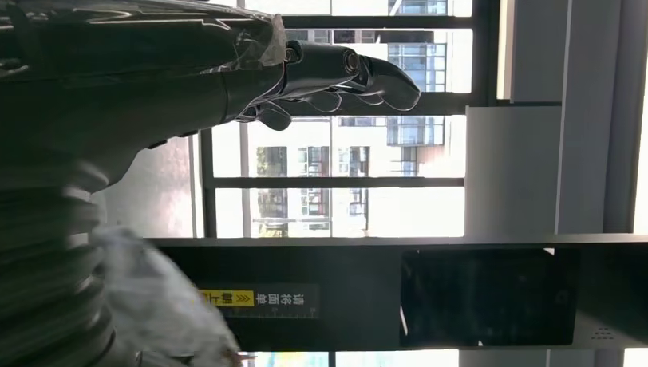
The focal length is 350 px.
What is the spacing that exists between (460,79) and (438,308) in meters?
1.870

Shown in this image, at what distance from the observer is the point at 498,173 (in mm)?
1878

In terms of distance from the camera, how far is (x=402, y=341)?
390 millimetres

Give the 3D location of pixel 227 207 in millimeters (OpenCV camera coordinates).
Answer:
(-594, 147, 2133)

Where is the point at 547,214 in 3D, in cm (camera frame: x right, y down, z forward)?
(123.7, 17.1, 186.6)

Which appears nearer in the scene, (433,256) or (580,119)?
(433,256)

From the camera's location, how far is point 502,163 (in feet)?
6.147

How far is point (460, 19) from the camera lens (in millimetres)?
1909

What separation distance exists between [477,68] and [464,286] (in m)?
1.866

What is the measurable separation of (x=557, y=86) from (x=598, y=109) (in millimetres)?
231

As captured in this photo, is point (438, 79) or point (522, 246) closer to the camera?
point (522, 246)

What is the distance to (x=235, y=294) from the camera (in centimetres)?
38.9

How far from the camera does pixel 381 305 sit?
386 millimetres

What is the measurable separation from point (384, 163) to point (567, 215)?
1.012 m

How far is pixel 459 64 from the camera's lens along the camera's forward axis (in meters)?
1.960

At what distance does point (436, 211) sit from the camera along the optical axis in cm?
205.3

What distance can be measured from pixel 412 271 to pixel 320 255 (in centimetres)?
10.5

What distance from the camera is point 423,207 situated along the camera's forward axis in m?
2.054

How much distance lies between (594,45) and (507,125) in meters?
0.548

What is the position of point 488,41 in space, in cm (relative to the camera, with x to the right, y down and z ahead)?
(92.4, -79.8, 190.7)

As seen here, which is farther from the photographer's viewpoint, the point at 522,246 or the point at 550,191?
the point at 550,191
